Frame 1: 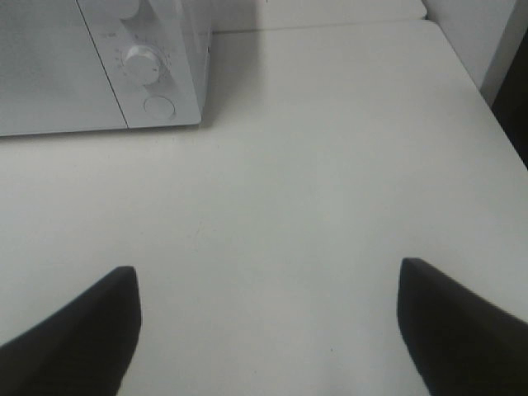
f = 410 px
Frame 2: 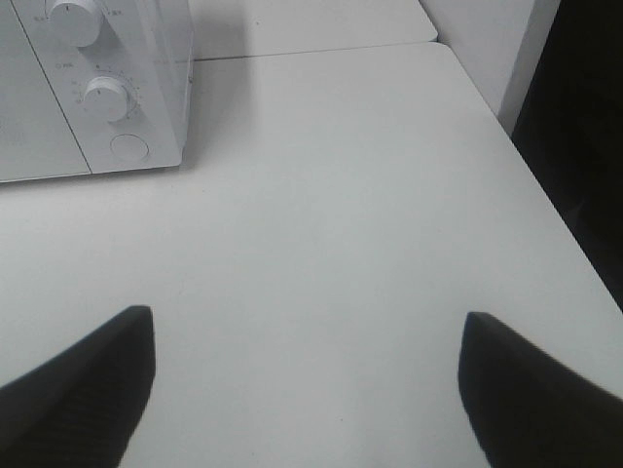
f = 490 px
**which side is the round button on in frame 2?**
left

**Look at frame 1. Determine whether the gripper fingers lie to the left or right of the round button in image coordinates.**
right

